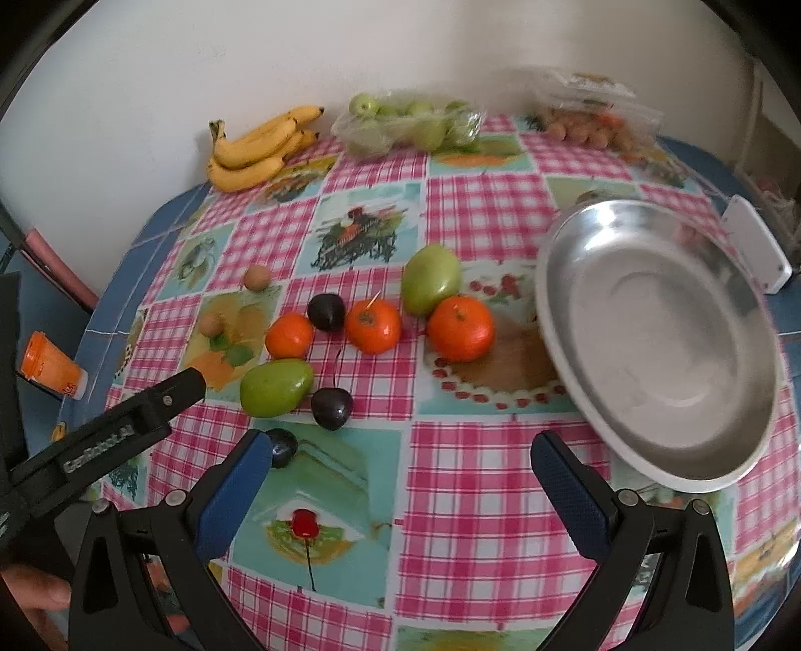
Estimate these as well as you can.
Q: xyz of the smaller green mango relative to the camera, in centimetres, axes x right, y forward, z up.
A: [-7.8, 18.3, -2.9]
